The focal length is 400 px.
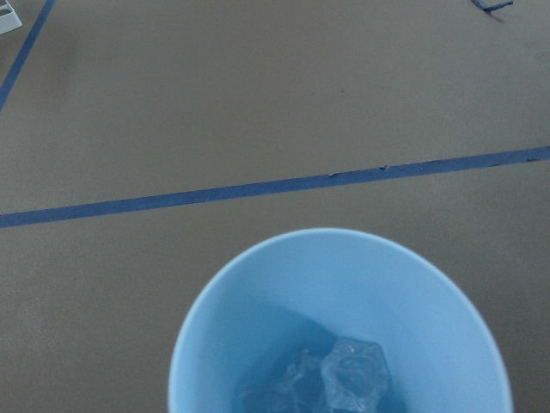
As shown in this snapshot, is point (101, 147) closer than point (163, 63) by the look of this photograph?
Yes

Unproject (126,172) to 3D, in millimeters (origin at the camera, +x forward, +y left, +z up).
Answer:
(253, 94, 23)

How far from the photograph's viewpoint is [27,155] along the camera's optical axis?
10.57 inches

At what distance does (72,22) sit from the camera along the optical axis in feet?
1.232

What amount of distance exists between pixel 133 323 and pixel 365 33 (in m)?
0.285

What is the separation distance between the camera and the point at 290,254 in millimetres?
128

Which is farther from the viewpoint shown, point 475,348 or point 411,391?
point 411,391

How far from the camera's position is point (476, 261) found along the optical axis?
0.658 feet

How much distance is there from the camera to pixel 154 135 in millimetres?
273

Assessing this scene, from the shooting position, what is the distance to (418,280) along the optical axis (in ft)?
0.412

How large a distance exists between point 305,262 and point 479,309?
0.105 meters

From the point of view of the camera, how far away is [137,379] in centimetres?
17.7

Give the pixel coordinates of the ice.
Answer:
(344, 383)

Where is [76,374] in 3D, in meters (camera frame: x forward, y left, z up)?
(0.179, 0.090, -0.075)

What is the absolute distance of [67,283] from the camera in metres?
0.208

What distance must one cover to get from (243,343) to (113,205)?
143 millimetres

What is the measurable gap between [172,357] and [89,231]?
0.303ft

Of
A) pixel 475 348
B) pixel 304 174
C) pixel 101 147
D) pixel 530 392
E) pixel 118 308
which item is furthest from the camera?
pixel 101 147
